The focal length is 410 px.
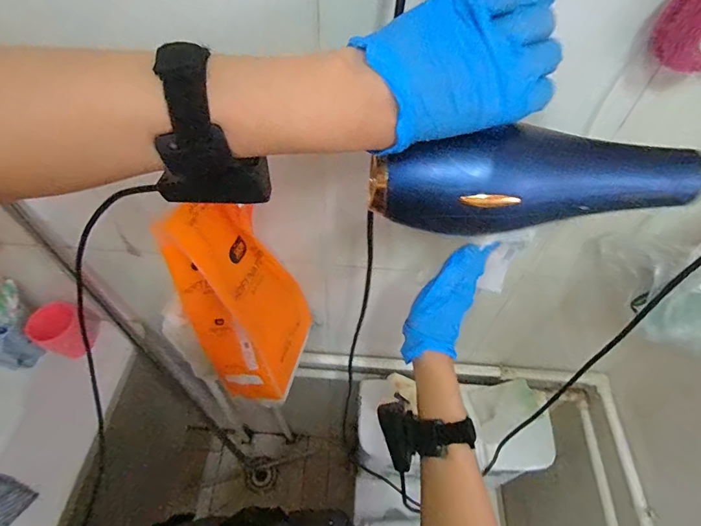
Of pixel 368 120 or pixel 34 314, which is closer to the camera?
pixel 368 120

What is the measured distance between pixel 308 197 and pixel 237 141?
1.195ft

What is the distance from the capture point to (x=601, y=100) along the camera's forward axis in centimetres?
38.2

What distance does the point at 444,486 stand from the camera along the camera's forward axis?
1.360 ft

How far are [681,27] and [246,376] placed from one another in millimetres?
586

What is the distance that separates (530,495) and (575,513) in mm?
168

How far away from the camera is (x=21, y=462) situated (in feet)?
2.204

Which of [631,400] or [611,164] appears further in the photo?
[631,400]

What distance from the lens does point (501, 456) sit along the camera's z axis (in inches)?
34.58

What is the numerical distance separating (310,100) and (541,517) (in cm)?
154.2

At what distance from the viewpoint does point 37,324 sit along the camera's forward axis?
723 mm

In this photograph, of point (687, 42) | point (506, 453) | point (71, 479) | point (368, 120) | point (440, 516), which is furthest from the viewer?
point (506, 453)

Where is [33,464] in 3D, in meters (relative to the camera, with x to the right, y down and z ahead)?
(-0.526, 0.334, 0.675)

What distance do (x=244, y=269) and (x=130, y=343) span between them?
1.320 ft

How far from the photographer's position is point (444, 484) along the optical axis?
415 millimetres

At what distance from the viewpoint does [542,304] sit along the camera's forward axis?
68.0 centimetres

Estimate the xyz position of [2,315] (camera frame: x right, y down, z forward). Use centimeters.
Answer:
(-61.0, 9.2, 71.3)

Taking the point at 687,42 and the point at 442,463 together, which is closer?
the point at 687,42

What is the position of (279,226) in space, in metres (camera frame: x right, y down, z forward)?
(-0.106, -0.055, 0.611)

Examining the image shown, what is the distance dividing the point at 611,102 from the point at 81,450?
0.909m

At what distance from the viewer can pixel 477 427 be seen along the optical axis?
0.800 metres

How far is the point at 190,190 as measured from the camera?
0.261 metres

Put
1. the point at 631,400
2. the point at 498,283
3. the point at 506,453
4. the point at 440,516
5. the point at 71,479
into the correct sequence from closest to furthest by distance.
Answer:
1. the point at 440,516
2. the point at 498,283
3. the point at 71,479
4. the point at 631,400
5. the point at 506,453
